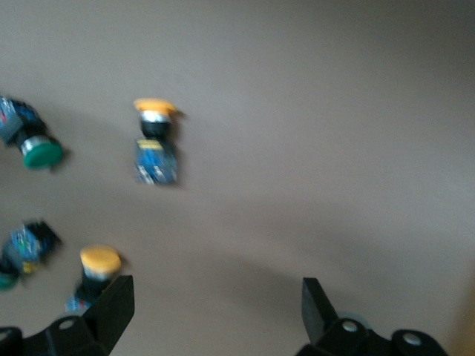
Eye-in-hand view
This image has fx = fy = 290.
Width of the yellow button at (99, 259) please. Give it in centimeters. Digits only.
=> 3.7
From this vantage point, how far off is the yellow button at (99, 259) (centimeters)? Digits only.
=> 30.0
